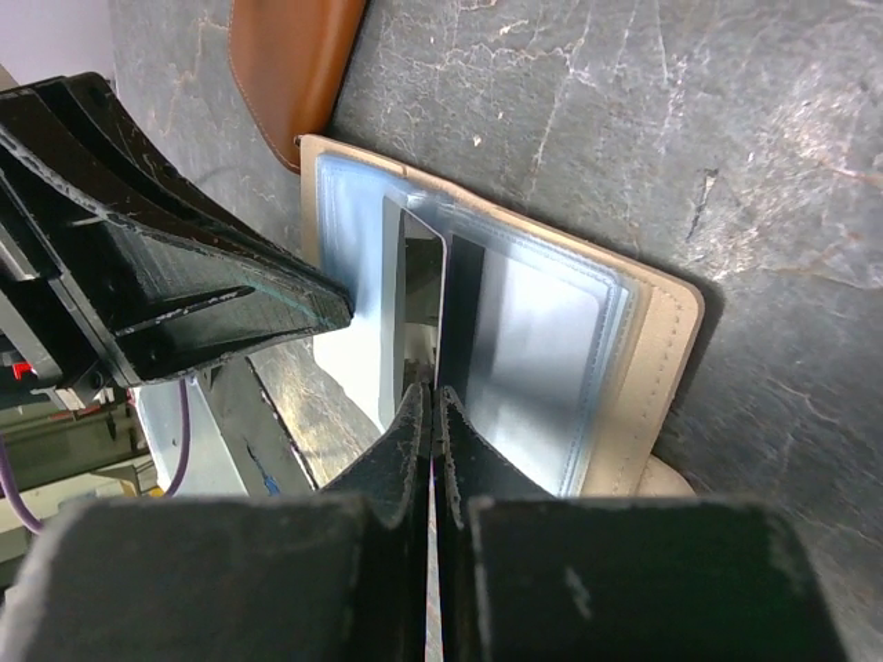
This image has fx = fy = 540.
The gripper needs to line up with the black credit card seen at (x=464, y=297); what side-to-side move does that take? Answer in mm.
10 to the right
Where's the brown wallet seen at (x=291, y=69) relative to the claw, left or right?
left
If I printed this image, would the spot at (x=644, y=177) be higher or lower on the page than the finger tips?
higher
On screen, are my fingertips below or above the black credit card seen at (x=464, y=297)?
below
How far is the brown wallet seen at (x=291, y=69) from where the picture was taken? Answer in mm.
194
